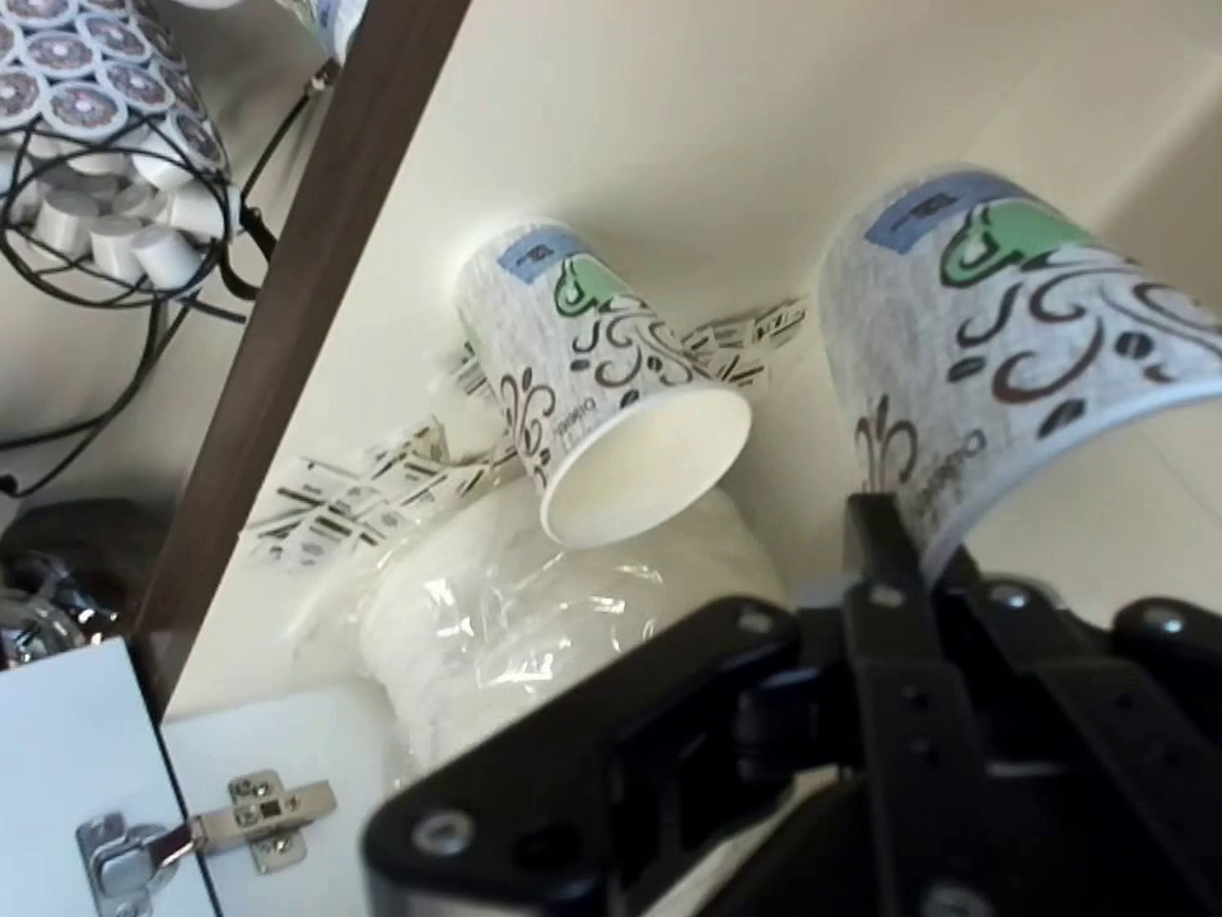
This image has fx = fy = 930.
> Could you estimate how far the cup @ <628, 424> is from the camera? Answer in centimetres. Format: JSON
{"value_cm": 30.9}
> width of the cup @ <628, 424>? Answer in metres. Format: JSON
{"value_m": 0.069}
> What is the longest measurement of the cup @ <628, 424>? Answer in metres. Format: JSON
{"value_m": 0.125}
